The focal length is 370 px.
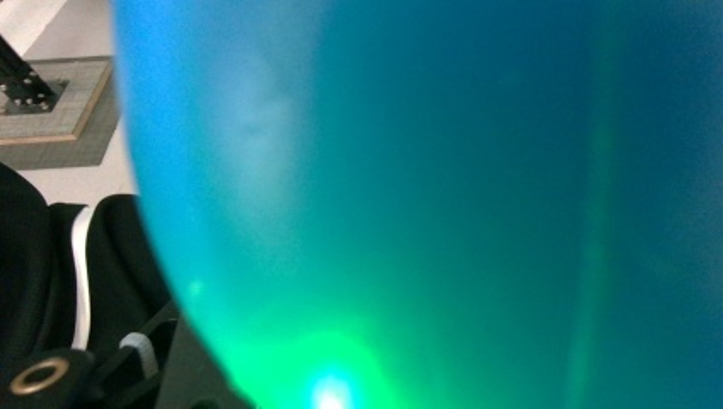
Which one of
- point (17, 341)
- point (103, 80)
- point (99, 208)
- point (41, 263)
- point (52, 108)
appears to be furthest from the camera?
point (103, 80)

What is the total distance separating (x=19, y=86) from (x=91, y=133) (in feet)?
0.979

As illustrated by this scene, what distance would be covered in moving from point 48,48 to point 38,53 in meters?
0.048

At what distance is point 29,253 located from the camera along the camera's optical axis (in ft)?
1.010

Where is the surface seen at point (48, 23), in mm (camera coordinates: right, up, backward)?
(-1541, 903, -1821)

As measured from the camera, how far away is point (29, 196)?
1.191 feet

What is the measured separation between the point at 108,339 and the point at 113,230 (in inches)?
4.21

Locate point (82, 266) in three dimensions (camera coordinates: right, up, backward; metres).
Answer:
(-0.248, -0.055, -0.328)

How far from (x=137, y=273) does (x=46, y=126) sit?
1.431 meters

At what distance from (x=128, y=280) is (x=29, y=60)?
1.900m

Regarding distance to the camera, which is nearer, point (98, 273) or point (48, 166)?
point (98, 273)

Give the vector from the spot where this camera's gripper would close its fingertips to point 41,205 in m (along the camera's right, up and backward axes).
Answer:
(-0.326, 0.008, -0.254)

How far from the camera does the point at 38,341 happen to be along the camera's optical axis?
27.2cm

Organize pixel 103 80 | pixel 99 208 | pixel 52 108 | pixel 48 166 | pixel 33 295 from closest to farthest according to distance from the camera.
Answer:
pixel 33 295 → pixel 99 208 → pixel 48 166 → pixel 52 108 → pixel 103 80

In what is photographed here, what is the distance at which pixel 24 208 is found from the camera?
34.2cm

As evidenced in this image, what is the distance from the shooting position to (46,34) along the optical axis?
1.749m

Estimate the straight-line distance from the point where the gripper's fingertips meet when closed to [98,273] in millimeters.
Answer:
328

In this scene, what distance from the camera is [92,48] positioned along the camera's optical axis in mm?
1681

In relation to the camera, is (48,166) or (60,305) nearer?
(60,305)

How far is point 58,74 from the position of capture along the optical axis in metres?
1.531

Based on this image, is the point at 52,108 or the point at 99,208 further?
the point at 52,108

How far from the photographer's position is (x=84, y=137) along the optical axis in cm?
135.3

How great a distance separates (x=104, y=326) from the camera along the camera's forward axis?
30.7 cm

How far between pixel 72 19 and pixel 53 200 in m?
1.195

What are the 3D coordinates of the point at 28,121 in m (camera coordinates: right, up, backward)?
(-1.233, 0.311, -1.365)

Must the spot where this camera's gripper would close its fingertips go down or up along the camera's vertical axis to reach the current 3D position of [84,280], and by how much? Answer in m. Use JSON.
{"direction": "down", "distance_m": 0.058}
